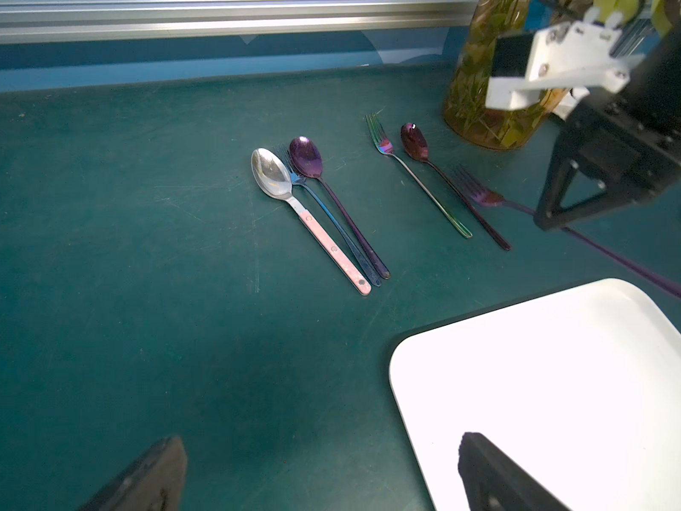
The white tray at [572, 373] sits 30 centimeters from the gripper's fingertips.
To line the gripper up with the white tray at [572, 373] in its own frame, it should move 24 centimeters to the right and 11 centimeters down.
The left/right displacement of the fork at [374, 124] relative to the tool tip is 8 centimeters to the right.
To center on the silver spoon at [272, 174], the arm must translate left.
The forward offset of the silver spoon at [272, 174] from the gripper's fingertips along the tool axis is 28 centimeters.
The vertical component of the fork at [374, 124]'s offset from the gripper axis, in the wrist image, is 8 centimeters up.
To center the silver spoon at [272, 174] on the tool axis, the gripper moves 6 centimeters to the left and 3 centimeters up.
